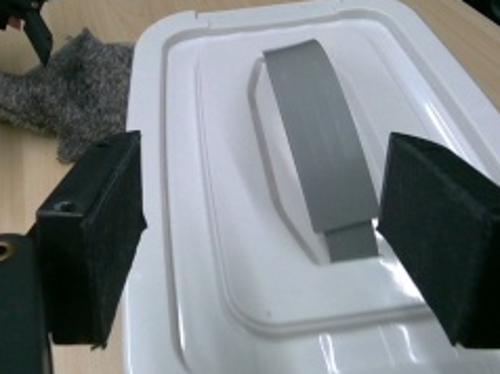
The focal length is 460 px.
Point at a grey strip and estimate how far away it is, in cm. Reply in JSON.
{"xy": [316, 114], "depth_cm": 16.9}
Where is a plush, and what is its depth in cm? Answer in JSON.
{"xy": [66, 99], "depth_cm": 38.2}
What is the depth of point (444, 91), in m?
0.22
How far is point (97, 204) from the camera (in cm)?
7.2
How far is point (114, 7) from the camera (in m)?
0.56
